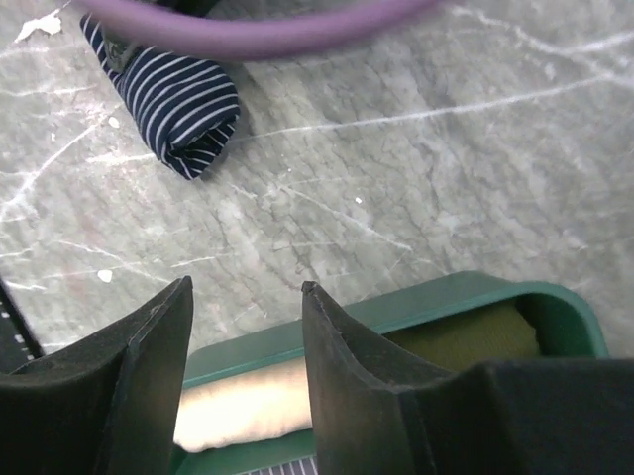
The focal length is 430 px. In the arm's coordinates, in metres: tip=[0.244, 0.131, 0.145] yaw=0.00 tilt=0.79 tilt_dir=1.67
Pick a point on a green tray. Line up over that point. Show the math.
Green tray: at (552, 307)
Going straight down, the gripper lands at: (275, 245)
Error right in the picture ≈ 0.138 m
Error up in the picture ≈ -0.021 m
Picture right, in the arm's axes = (cos(yaw), sin(yaw)) = (cos(0.00), sin(0.00)) = (1.000, 0.000)
Picture up, in the arm's axes = (-sin(yaw), cos(yaw)) = (0.000, 1.000)
Move = error right × picture right + error up × picture up = 0.138 × (1.000, 0.000) + (-0.021) × (0.000, 1.000) = (0.138, -0.021) m
Target = tip + move = (0.244, 0.131) + (0.138, -0.021) = (0.382, 0.110) m
Length of the move = √(0.138² + (-0.021)²) = 0.140 m
Lined up before the move (within 0.02 m)? 0.140 ≥ 0.02, so no
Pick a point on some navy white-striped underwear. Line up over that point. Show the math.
Navy white-striped underwear: at (175, 89)
Going straight down, the gripper lands at: (275, 245)
Error right in the picture ≈ -0.052 m
Error up in the picture ≈ 0.091 m
Picture right, in the arm's axes = (cos(yaw), sin(yaw)) = (cos(0.00), sin(0.00)) = (1.000, 0.000)
Picture up, in the arm's axes = (-sin(yaw), cos(yaw)) = (0.000, 1.000)
Move = error right × picture right + error up × picture up = -0.052 × (1.000, 0.000) + 0.091 × (0.000, 1.000) = (-0.052, 0.091) m
Target = tip + move = (0.244, 0.131) + (-0.052, 0.091) = (0.192, 0.222) m
Length of the move = √((-0.052)² + 0.091²) = 0.105 m
Lined up before the move (within 0.02 m)? 0.105 ≥ 0.02, so no
